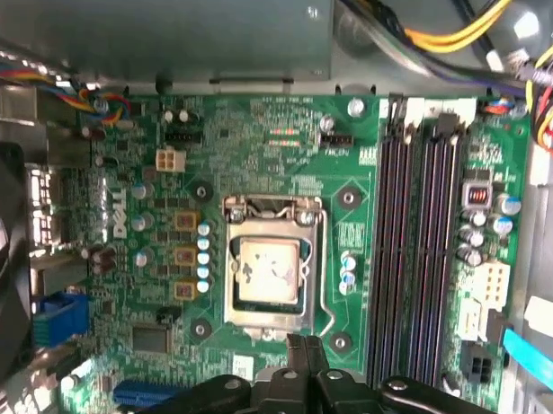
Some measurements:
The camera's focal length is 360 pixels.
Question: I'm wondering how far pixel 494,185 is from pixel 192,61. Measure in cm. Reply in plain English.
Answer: Roughly 14.6 cm.

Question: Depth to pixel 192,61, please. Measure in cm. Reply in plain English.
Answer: 15.4 cm or so.

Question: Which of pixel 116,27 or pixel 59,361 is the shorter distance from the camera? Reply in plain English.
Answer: Pixel 116,27 is the nearer one.

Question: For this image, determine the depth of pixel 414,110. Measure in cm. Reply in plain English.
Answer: Looks like 14.7 cm.

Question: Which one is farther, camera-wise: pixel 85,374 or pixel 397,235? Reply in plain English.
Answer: That would be pixel 85,374.

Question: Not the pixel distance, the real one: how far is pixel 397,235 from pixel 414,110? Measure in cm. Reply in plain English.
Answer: Close to 5.6 cm.

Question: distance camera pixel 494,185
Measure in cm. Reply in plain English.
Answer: Somewhere near 16.1 cm.

